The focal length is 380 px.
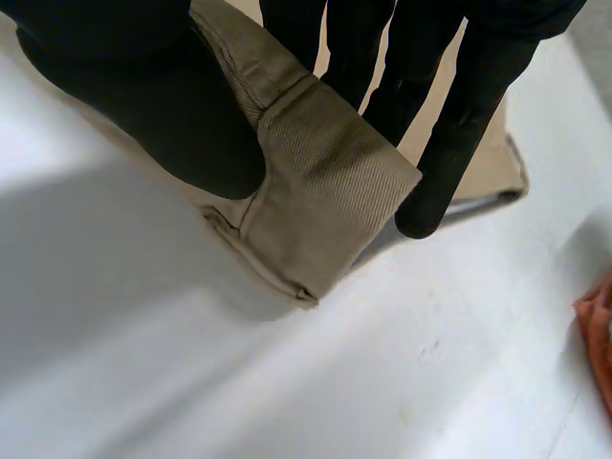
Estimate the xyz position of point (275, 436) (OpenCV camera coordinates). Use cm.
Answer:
(-1.3, 10.5, 18.8)

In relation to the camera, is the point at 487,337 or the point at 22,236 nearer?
the point at 22,236

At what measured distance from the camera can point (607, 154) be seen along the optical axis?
0.562 m

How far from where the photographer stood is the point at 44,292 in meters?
0.155

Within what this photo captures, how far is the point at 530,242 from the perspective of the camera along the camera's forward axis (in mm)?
366

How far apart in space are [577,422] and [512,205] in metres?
0.199

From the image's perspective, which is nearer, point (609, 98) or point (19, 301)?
point (19, 301)

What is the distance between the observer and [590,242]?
437mm

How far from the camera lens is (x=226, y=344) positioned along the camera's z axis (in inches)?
7.37

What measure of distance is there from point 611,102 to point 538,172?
33.1cm

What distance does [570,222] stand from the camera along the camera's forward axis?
16.73 inches

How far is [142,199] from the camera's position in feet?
0.610

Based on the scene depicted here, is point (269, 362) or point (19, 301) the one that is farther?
point (269, 362)

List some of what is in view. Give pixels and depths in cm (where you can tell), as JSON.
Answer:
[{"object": "garment", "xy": [325, 181]}, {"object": "tabletop", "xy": [192, 382], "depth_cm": 17.4}]

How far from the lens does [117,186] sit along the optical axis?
181mm

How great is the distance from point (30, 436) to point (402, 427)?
19.1cm

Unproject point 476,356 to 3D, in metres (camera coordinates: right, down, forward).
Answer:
(0.131, 0.098, 0.282)

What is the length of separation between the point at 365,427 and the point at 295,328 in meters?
0.072
